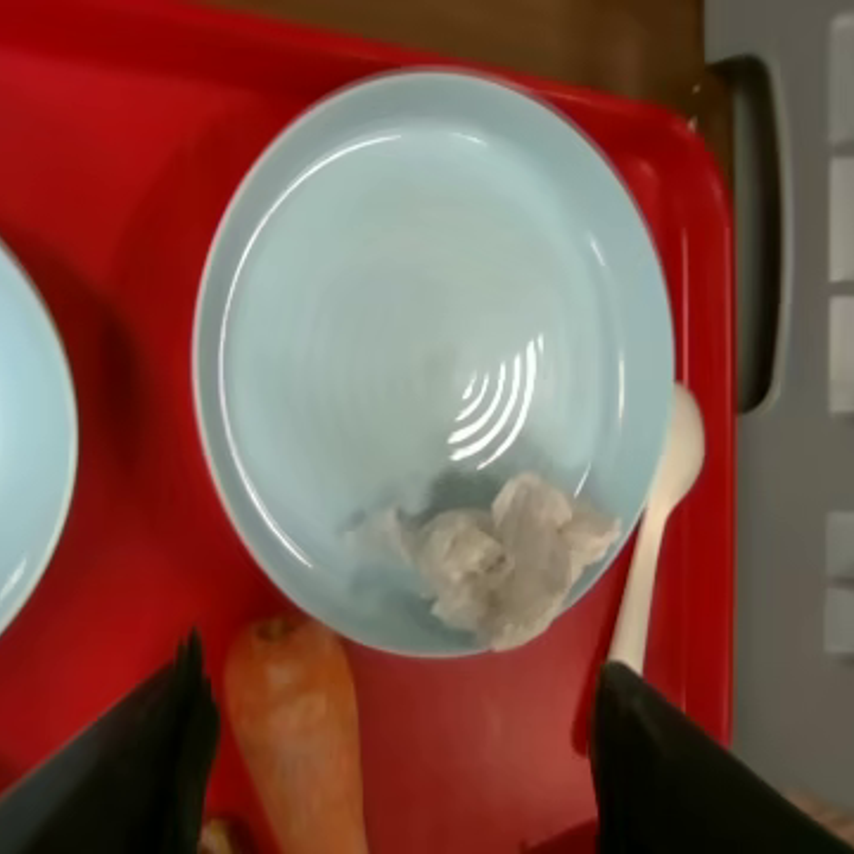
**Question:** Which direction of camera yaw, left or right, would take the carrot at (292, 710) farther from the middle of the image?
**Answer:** right

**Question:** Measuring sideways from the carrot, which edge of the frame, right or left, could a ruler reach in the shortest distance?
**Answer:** left

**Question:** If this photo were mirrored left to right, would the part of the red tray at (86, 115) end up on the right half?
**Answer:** yes

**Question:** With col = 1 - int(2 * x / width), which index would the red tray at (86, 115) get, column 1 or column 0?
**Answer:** column 1

